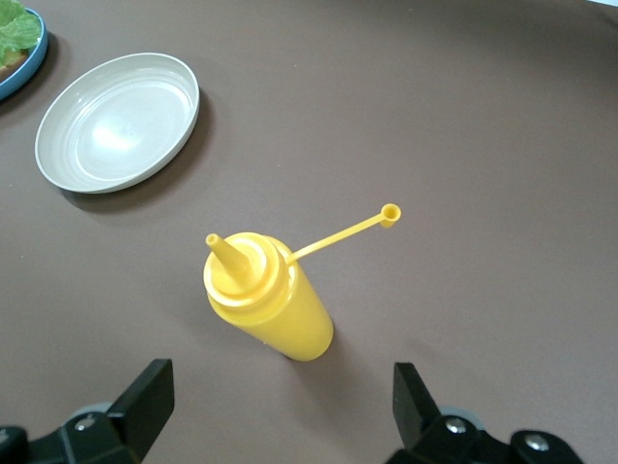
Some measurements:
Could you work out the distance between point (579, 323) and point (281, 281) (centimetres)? 23.7cm
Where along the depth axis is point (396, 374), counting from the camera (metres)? 0.139m
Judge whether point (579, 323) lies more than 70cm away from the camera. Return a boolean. false
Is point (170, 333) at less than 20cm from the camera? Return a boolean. false
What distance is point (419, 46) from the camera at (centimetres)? 42.2cm
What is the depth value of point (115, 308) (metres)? 0.349m
